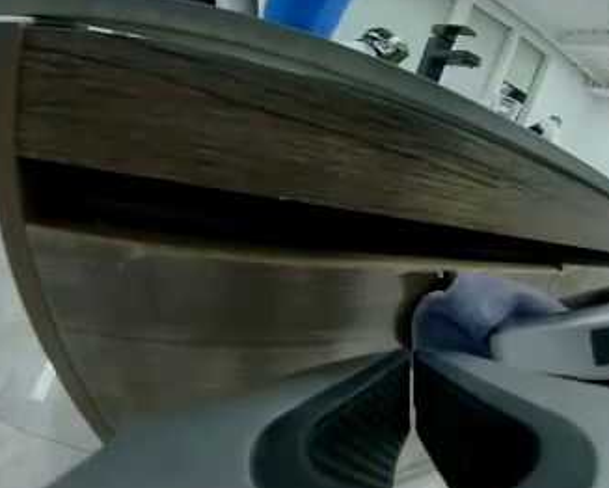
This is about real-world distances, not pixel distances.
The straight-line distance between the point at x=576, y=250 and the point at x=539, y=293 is 11.9cm.
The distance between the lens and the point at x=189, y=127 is 10.3cm.
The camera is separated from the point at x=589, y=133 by 285.7cm.
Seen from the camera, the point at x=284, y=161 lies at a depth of 11.3cm.
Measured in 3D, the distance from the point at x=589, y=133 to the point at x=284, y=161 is 565.2cm.
